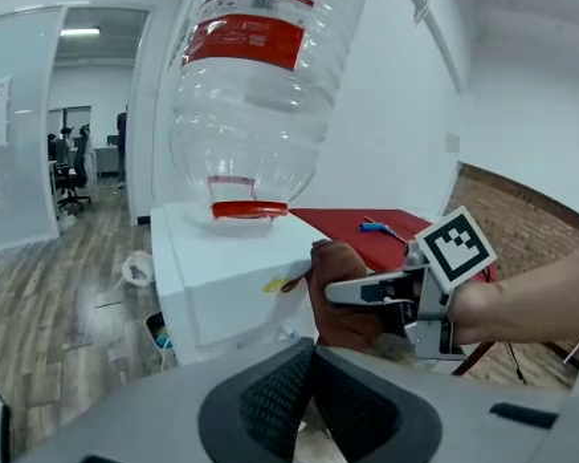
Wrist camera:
Question: I need to know if point x=272, y=284 is closer than 50 cm to the camera.
Answer: Yes.

Question: Can you tell how far the cloth at x=342, y=265 is from the camera? No need to be exact. Answer in a sentence.
Answer: It's 24 cm away.

Question: I want to know how far the dispenser at x=219, y=280 is from the camera. No need to be exact. Answer in a sentence.
Answer: I'd say 21 cm.

Question: Given point x=468, y=98 and point x=175, y=130, return the one closer to the camera. Answer in a sentence.
Answer: The closer one is point x=175, y=130.

Question: Which is closest to the camera between point x=361, y=268 and point x=489, y=175? Answer in a sentence.
Answer: That's point x=361, y=268.

Question: How far are point x=489, y=175 and the cloth at x=342, y=265 from each other? No need to be exact. Tell me briefly.
Answer: About 253 cm.

